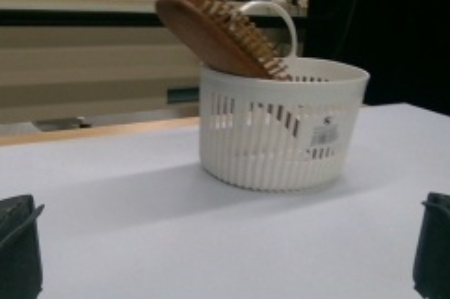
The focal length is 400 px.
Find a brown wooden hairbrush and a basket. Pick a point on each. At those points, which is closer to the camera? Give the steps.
Brown wooden hairbrush: at (207, 23), depth ≈ 29.1 cm
Basket: at (276, 123), depth ≈ 33.4 cm
Comparison: 29.1 < 33.4
Closer to the camera: brown wooden hairbrush
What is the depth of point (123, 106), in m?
1.60
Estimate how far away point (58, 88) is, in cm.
145.1
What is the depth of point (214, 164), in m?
0.38
